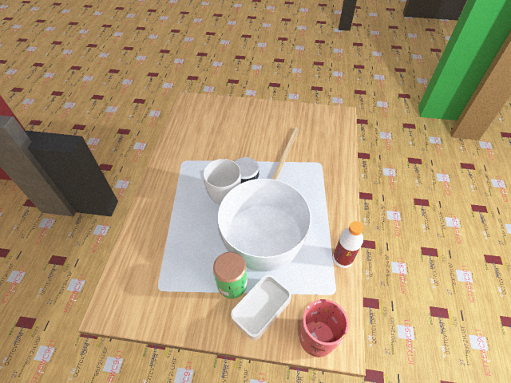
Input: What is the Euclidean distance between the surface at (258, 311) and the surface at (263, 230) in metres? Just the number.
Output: 0.22
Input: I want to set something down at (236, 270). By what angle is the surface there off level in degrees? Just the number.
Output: 0
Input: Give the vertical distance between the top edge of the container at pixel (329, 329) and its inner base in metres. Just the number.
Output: 0.12
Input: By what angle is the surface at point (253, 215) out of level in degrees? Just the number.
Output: 0
